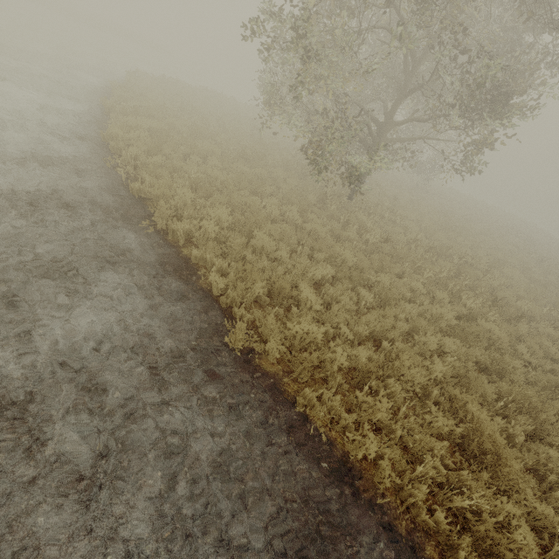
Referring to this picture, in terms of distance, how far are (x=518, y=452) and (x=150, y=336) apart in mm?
6265

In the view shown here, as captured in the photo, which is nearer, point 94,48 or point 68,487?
point 68,487

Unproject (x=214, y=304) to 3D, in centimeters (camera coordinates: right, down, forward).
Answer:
(-121, 46, 518)

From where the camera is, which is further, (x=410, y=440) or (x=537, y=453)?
(x=537, y=453)

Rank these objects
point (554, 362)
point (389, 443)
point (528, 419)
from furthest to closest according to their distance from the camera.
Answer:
point (554, 362) → point (528, 419) → point (389, 443)

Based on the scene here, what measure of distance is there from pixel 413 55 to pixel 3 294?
13754mm

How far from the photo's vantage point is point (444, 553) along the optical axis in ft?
10.9

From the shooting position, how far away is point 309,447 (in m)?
3.75

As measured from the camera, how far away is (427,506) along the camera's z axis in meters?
3.68

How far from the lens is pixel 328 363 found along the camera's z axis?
15.4ft

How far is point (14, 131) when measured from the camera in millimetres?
7668

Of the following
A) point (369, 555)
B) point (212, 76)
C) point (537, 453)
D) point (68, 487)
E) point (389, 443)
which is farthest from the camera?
point (212, 76)

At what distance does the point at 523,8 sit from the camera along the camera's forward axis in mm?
8773

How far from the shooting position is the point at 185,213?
6699 millimetres

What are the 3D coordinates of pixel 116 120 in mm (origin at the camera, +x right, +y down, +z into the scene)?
(-6311, -6142, 10828)

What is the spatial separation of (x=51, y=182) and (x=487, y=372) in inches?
434

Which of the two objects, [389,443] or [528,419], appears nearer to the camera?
[389,443]

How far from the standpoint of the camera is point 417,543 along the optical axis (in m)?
3.31

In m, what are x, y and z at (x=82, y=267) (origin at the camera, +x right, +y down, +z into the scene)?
(-3.39, -0.20, 4.80)

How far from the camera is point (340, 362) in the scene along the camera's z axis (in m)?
4.57

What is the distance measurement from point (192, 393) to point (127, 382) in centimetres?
84

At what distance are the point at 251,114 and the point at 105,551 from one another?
26.4m
